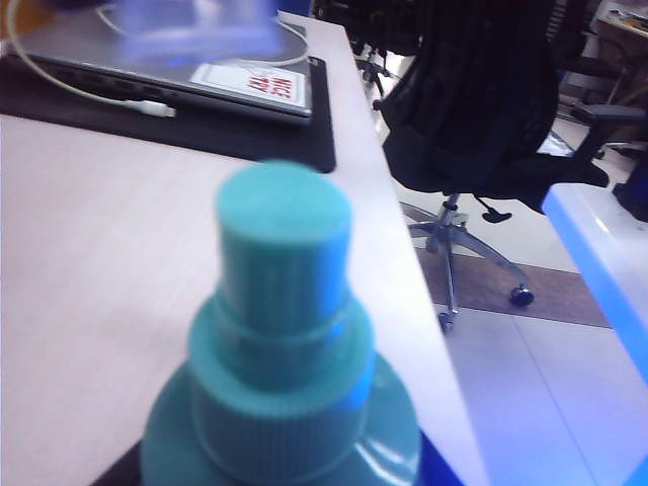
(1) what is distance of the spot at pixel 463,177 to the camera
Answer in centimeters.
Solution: About 110.9cm.
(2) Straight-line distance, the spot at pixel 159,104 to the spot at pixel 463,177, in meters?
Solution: 0.890m or so.
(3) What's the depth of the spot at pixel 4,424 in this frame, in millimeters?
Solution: The spot at pixel 4,424 sits about 144mm away.
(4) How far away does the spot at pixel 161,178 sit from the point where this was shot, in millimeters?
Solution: 282mm.
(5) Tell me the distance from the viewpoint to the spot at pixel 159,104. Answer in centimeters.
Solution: It's roughly 33.8cm from the lens.
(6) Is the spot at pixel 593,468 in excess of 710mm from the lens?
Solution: Yes
